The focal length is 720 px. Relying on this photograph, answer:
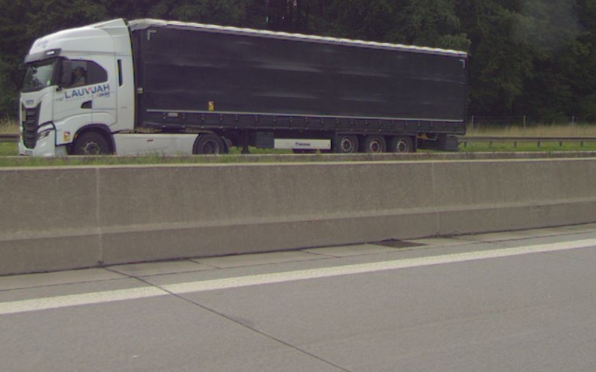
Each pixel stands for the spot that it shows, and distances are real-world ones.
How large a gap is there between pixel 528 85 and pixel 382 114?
60.3 meters

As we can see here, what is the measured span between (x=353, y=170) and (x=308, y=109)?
14.5m

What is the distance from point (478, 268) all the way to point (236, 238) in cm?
255

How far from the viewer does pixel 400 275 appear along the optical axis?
7213 millimetres

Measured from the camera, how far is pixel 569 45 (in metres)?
76.9

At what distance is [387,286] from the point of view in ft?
22.3

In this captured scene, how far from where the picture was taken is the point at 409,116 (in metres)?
26.9

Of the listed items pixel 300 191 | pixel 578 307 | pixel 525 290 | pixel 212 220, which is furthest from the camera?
pixel 300 191

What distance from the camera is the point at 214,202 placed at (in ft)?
26.9

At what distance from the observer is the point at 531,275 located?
7.52 meters

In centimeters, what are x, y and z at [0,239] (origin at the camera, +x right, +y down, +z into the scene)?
(-282, 51, 658)

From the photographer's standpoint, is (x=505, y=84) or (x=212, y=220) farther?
(x=505, y=84)

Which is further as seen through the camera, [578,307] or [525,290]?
[525,290]

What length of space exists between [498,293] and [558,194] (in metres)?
6.17

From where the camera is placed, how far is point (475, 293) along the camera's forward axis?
6.54m

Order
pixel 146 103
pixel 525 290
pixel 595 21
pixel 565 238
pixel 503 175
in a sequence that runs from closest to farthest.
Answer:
pixel 525 290 → pixel 565 238 → pixel 503 175 → pixel 146 103 → pixel 595 21

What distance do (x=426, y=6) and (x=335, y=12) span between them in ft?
47.1

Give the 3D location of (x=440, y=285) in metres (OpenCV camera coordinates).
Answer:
(1.24, 0.85, 6.93)

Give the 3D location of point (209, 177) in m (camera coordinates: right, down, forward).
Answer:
(-1.01, -0.08, 8.18)

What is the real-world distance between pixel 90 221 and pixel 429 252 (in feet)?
12.4

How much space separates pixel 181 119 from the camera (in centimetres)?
2075

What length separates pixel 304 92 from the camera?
77.7 feet
